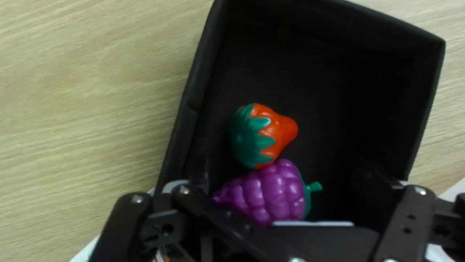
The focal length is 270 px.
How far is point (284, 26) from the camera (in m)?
0.20
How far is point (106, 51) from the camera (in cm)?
21.2
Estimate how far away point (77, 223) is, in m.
0.22
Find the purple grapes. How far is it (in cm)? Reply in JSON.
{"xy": [272, 189], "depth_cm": 16.3}
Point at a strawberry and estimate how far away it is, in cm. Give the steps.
Location: (267, 135)
Endpoints: (235, 157), (276, 113)
Span in pixels = sqrt((276 - 235)^2 + (157 - 113)^2) = 60 px
Physical span ≈ 4.0 cm
Distance = focal length * physical span / span in pixels = 270 * 4.0 / 60 = 18.0 cm
